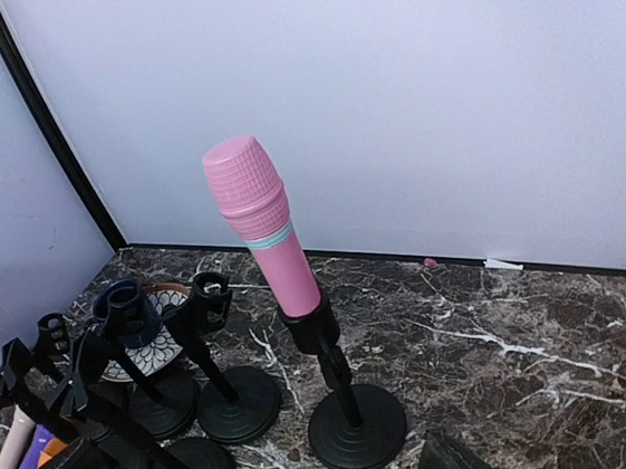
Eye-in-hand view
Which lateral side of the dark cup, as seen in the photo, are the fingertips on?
Right.
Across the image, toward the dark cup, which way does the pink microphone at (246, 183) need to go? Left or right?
Left.
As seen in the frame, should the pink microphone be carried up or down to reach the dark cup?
Down.
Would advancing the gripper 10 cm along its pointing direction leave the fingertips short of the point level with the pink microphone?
Yes.
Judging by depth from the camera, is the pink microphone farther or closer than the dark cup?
Closer.
